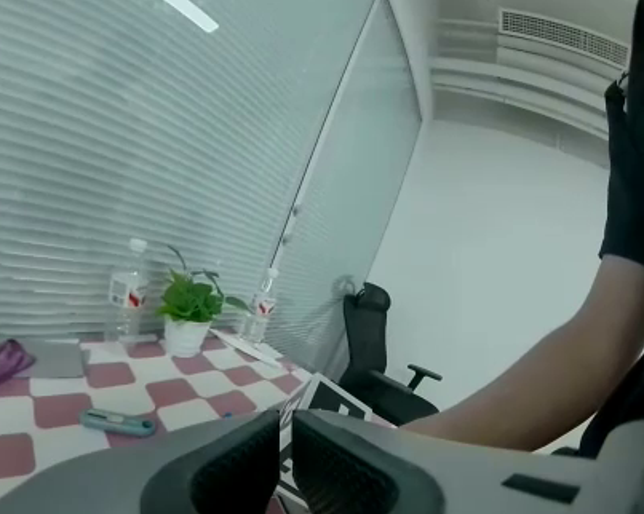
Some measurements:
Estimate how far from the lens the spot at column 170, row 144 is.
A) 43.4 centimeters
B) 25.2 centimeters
A) 43.4 centimeters
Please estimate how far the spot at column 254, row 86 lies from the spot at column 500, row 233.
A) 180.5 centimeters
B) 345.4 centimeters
A) 180.5 centimeters
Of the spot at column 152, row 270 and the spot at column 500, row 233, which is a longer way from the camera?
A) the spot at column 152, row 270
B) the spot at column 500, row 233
B) the spot at column 500, row 233
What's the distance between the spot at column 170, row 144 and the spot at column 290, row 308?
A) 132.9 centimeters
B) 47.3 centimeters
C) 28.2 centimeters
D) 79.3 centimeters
D) 79.3 centimeters
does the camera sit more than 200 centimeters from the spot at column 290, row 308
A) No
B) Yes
A) No
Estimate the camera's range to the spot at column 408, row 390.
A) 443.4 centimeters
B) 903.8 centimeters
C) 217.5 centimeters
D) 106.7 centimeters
D) 106.7 centimeters
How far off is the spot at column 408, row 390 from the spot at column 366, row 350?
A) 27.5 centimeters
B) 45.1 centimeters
B) 45.1 centimeters
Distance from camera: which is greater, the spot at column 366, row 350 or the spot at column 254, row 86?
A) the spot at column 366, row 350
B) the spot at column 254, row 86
A) the spot at column 366, row 350
